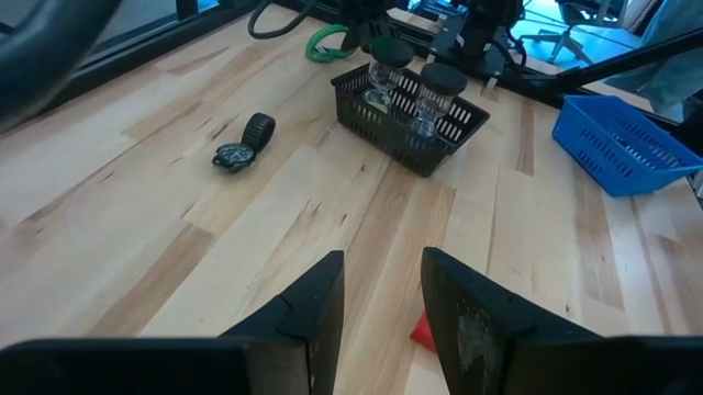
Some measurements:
Position of the watch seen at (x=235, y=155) w.r.t. the fingertips, camera axes x right, y up, z backward, in metres.
=> (-0.122, 0.062, -0.225)
